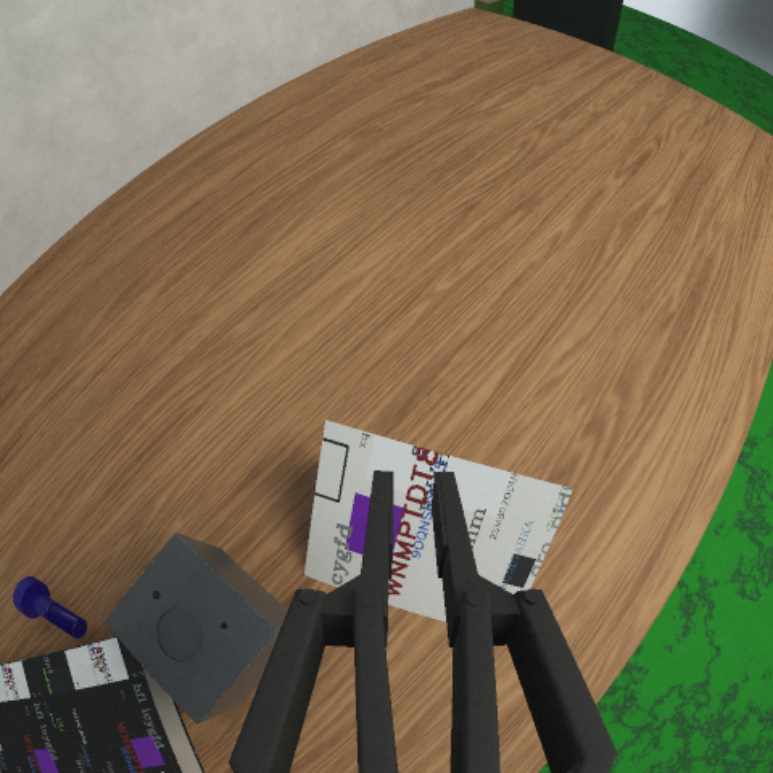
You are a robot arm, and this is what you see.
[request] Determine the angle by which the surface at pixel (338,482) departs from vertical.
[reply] 47 degrees
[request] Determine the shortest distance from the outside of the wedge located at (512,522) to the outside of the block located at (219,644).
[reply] 1.1 in
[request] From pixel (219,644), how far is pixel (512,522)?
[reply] 7.8 in
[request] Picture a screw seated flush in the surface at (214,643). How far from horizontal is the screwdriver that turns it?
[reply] 90 degrees
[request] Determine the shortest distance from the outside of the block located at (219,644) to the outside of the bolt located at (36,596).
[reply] 2.7 in
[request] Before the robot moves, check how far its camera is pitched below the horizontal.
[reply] 63 degrees
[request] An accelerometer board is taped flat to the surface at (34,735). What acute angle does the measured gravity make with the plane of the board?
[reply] 90 degrees
